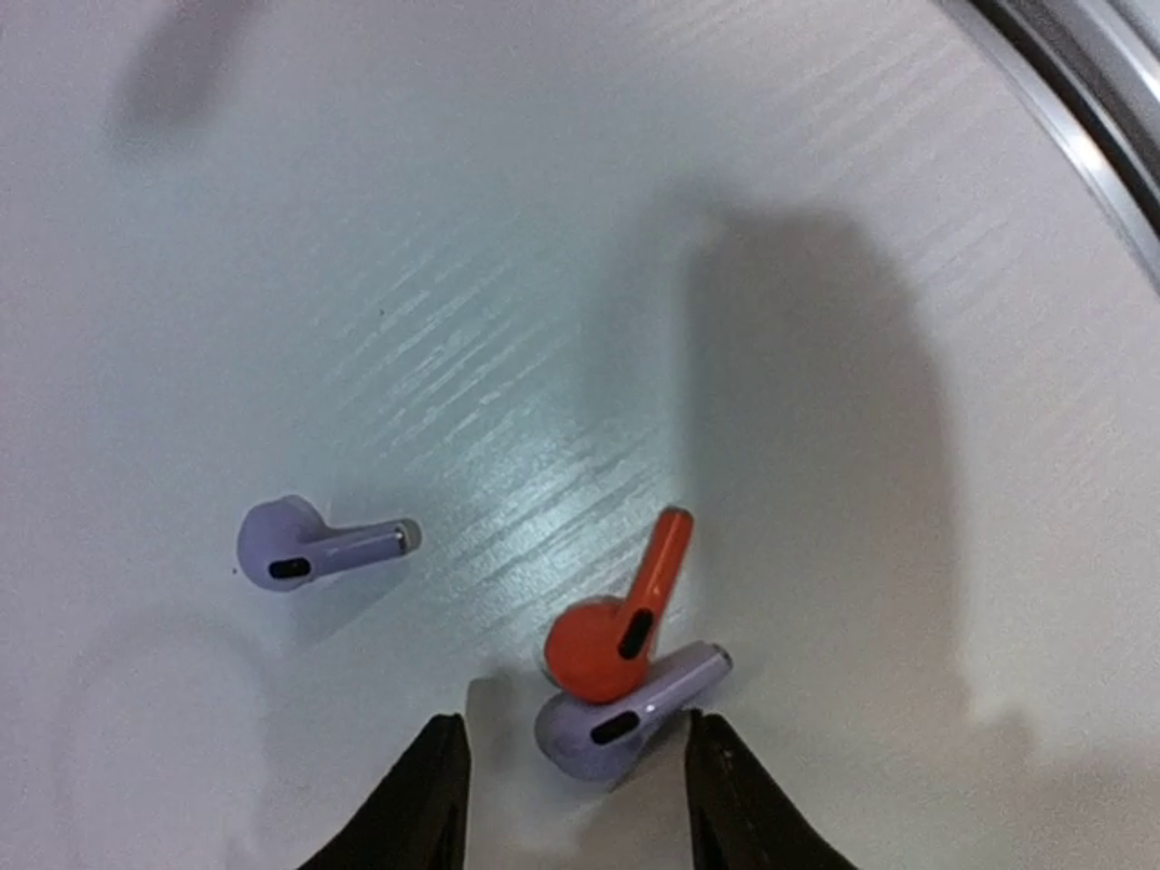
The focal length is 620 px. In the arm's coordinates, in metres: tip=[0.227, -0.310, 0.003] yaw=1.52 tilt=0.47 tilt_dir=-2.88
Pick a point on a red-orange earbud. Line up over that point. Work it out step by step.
Red-orange earbud: at (624, 629)
Where the gripper would land: (576, 746)
Error right in the picture ~ 0.008 m
Error up in the picture ~ 0.021 m
Picture right, in the arm's axes = (cos(yaw), sin(yaw)) = (cos(1.52), sin(1.52)) = (0.051, 0.999)
Picture up, in the arm's axes = (-sin(yaw), cos(yaw)) = (-0.999, 0.051)
Move = error right * picture right + error up * picture up = 0.008 * (0.051, 0.999) + 0.021 * (-0.999, 0.051) = (-0.021, 0.009) m
New position = tip + move = (0.227, -0.310) + (-0.021, 0.009) = (0.206, -0.301) m
Length of the move = sqrt((-0.021)**2 + 0.009**2) = 0.023 m
Lined up already (within 0.02 m)? 0.023 >= 0.02, so no
